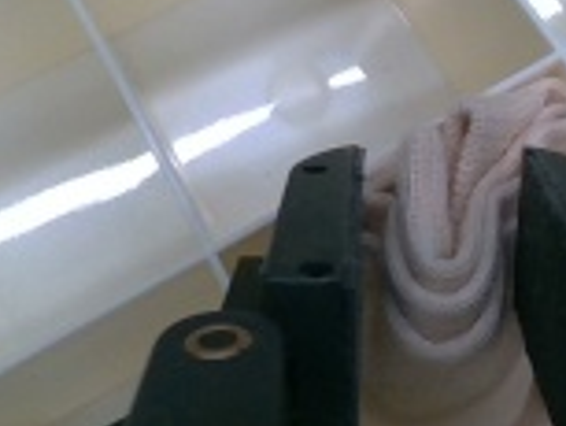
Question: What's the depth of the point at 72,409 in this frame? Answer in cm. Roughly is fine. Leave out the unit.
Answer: 15

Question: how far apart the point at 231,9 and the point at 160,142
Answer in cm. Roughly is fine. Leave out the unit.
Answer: 3

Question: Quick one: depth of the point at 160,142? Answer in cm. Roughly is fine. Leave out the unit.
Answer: 16

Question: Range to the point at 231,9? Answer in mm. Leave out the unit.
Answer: 169

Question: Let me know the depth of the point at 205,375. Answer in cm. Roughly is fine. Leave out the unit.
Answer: 7

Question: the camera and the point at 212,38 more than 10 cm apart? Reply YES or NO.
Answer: YES

